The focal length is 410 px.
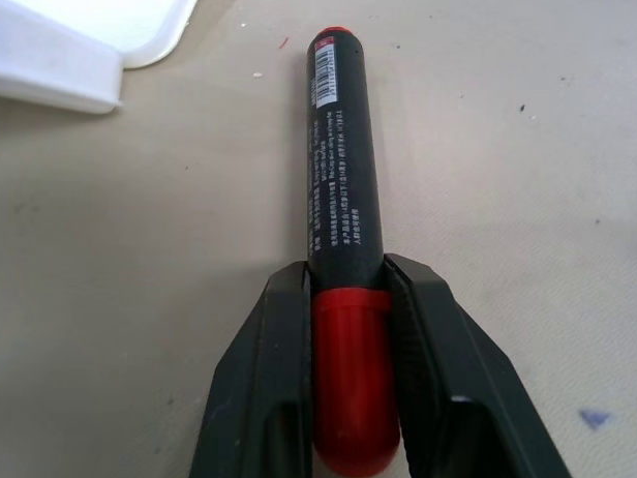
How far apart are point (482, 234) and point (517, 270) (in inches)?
0.50

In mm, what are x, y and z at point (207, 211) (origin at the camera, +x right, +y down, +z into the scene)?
(-31, -8, 115)

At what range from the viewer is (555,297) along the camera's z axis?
0.10 m

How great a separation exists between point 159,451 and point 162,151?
0.273ft

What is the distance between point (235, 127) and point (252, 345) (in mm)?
85

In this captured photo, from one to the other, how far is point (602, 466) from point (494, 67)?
0.409 ft

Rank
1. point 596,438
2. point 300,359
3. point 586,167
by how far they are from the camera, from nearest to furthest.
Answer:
point 300,359 < point 596,438 < point 586,167

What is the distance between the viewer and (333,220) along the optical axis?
93mm

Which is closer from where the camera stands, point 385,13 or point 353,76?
point 353,76

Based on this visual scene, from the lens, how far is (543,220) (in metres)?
0.11

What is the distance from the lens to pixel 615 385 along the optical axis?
92 millimetres

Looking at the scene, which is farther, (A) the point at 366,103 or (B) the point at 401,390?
(A) the point at 366,103

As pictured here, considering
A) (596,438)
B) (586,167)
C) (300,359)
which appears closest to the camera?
(300,359)

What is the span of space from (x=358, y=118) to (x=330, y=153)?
0.01m

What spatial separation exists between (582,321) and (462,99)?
78 mm

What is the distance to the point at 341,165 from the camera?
0.324ft

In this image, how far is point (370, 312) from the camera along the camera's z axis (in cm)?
8.1

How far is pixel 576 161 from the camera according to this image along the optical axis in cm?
12.5

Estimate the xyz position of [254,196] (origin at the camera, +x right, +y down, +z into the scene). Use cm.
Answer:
(-1.8, -1.2, 11.8)

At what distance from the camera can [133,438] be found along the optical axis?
0.09m

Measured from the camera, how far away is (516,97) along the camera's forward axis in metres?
0.14

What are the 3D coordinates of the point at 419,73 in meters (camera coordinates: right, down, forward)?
(0.035, -0.057, 0.142)

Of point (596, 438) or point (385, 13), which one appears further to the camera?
point (385, 13)
